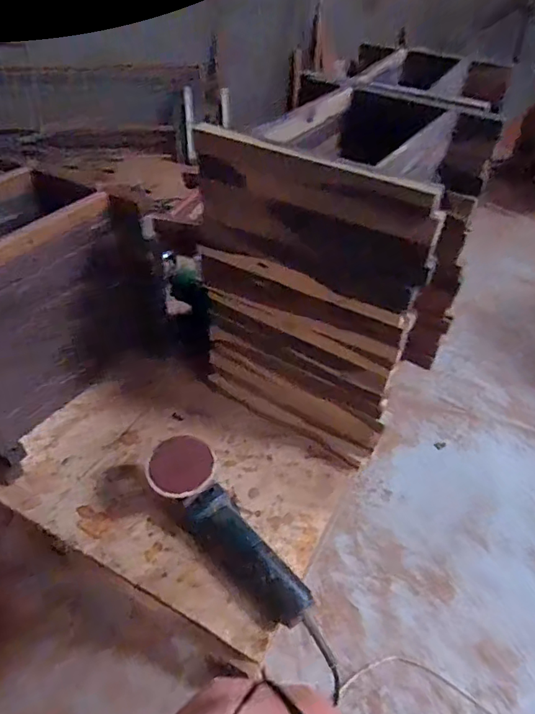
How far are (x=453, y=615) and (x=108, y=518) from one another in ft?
3.35

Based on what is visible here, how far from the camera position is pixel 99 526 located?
0.74 metres

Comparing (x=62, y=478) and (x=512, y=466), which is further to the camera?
(x=512, y=466)

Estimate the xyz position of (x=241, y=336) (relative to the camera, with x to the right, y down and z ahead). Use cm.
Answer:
(-4.3, -3.5, 83.6)

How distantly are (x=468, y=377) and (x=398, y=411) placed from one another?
32.6 centimetres

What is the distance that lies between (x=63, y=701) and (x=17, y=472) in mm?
746

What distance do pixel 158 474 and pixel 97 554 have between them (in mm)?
143

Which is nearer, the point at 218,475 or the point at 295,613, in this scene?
the point at 295,613

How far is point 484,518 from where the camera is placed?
5.152ft

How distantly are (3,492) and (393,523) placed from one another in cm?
116.0

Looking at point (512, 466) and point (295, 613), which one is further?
point (512, 466)

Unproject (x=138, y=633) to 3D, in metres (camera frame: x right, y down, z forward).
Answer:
(-0.323, 0.691, 1.244)

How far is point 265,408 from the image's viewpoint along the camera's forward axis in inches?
35.02

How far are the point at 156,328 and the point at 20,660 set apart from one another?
90.5 centimetres

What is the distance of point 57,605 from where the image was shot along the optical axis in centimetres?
125.7

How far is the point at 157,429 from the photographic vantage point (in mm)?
864

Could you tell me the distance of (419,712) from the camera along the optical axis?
3.855ft

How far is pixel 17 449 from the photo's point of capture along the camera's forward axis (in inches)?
30.23

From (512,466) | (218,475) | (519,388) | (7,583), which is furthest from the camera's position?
(519,388)

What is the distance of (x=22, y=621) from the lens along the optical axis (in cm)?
122.9

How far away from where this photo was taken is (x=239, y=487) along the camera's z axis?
79.4 cm

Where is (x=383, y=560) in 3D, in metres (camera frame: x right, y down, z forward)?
(0.329, 0.575, 1.409)

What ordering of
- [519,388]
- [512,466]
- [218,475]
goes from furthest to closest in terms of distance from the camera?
[519,388]
[512,466]
[218,475]
